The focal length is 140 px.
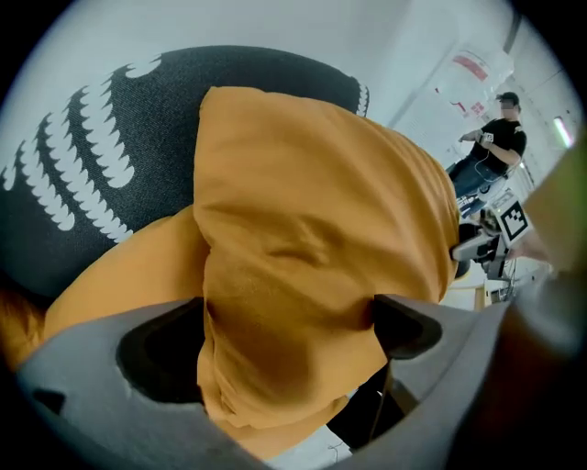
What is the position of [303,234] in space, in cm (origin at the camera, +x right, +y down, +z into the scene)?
(0.7, 0.1, 9.7)

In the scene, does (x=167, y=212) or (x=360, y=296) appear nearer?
(x=360, y=296)

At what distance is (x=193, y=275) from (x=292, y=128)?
6.74 inches

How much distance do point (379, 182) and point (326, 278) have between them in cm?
9.9

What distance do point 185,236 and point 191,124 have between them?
0.15 metres

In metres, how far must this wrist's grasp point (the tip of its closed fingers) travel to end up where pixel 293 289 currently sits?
0.03

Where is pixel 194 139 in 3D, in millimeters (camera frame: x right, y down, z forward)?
(-133, -126, 144)

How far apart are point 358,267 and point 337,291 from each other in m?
0.03

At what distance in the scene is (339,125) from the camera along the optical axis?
11.2cm

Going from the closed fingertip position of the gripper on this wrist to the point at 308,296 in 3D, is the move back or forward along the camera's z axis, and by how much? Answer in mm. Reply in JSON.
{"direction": "back", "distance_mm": 22}

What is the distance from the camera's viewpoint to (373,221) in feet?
0.34

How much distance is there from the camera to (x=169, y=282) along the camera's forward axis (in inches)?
4.44

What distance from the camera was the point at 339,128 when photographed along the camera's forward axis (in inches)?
4.39

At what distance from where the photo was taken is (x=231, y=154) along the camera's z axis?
0.10 m

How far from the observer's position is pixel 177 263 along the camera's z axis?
124mm

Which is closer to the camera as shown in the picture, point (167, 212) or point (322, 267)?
point (322, 267)

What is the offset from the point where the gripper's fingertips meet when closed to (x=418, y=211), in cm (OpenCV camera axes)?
(13.0, -7.7, 1.1)

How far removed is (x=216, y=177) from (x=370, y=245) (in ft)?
0.44

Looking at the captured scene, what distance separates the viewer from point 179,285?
115 millimetres

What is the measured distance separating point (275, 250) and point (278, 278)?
19 millimetres

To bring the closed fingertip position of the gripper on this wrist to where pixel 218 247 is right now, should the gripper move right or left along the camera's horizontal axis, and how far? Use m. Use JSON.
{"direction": "left", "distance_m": 0.062}

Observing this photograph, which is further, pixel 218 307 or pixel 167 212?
pixel 167 212

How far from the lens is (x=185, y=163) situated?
0.16 meters

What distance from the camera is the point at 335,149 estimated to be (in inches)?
4.15

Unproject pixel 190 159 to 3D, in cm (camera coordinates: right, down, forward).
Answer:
(-14.6, -10.4, 15.6)
